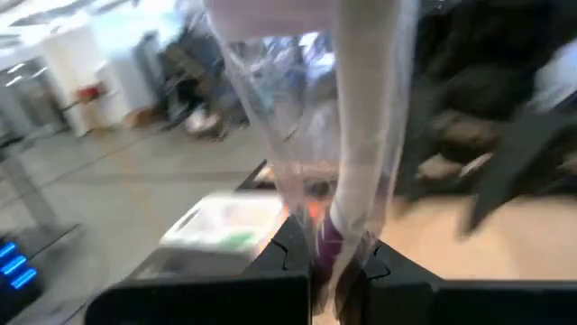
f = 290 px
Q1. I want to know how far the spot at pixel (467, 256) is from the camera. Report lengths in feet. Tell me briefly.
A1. That's 1.4 feet.

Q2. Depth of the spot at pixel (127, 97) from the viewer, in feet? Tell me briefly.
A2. Roughly 16.5 feet from the viewpoint.

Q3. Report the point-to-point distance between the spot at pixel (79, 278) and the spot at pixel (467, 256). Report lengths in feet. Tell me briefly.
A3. They're about 8.2 feet apart.

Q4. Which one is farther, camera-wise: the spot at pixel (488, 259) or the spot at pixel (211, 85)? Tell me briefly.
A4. It would be the spot at pixel (211, 85).

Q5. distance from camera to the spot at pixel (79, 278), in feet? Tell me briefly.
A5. The depth is 6.8 feet.

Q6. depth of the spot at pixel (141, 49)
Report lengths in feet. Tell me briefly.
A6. Roughly 15.6 feet.

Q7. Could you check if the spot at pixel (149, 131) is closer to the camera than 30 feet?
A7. Yes.

